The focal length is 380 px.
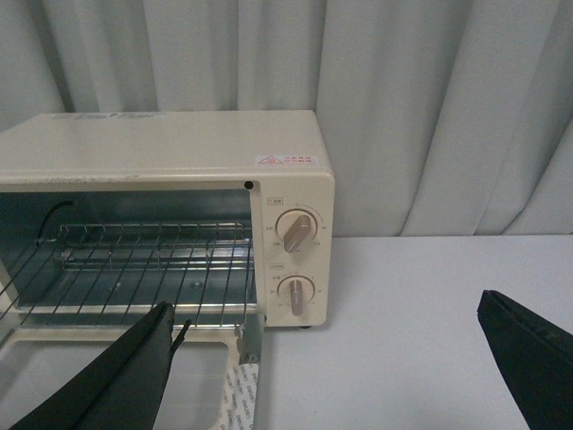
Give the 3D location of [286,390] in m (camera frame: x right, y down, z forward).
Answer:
(0.000, 0.172, 0.366)

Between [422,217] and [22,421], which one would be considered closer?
[22,421]

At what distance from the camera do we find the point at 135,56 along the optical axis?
450mm

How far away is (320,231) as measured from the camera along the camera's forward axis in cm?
33.6

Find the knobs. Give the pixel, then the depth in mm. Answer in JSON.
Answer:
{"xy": [298, 232], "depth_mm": 326}

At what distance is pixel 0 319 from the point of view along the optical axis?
1.251 feet

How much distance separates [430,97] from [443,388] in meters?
0.338

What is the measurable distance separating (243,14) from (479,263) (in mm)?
454

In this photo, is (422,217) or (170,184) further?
(422,217)

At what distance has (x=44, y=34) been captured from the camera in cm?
44.2

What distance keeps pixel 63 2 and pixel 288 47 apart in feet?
0.848

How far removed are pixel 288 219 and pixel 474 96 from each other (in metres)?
0.294

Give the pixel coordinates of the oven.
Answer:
[166, 150]

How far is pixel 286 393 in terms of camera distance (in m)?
0.364

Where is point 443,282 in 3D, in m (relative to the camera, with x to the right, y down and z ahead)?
(0.211, 0.091, 0.507)

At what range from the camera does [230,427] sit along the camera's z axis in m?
0.334

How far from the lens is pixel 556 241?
1.942ft

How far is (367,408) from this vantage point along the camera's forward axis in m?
0.352
